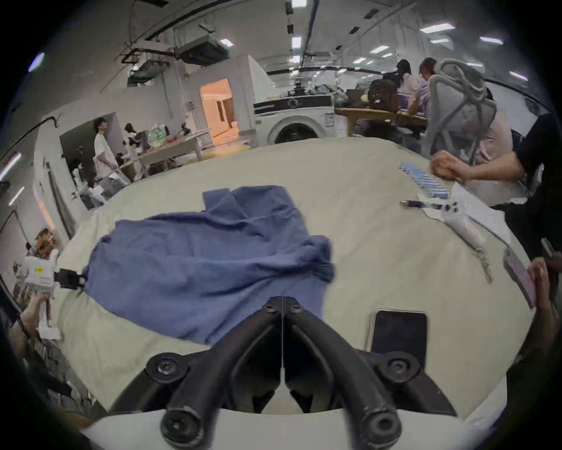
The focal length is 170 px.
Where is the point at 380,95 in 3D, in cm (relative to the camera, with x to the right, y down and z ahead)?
(71.6, -93.4, 82.0)

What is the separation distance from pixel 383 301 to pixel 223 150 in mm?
2065

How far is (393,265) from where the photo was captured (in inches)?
7.41

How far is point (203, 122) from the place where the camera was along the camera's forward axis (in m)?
4.812

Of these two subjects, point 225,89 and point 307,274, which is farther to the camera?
point 225,89

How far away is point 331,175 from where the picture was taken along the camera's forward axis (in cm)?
42.7

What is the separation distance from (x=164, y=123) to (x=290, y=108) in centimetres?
552.1

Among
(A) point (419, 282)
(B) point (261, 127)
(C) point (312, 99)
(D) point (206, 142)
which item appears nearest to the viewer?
(A) point (419, 282)

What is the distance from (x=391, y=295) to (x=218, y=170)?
709 millimetres

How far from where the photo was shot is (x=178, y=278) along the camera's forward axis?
0.628 ft

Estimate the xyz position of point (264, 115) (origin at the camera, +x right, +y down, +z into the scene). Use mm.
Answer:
(-114, -780, 1024)

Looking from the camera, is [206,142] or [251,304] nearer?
[251,304]

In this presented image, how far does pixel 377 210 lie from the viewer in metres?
0.283

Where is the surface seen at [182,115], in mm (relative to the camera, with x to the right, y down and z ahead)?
(-3266, -3609, 4114)

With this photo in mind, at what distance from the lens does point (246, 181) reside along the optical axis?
482 millimetres

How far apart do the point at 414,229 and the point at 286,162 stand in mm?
462

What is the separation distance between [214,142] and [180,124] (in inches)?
56.50

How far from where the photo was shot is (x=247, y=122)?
5037 mm

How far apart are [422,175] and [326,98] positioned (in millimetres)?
930

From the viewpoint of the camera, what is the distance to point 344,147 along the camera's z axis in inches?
26.36

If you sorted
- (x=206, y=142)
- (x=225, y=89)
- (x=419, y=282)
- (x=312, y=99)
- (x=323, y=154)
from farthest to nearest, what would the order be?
(x=206, y=142), (x=225, y=89), (x=312, y=99), (x=323, y=154), (x=419, y=282)

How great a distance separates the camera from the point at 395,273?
0.179 m

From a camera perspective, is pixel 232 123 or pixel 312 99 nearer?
pixel 312 99
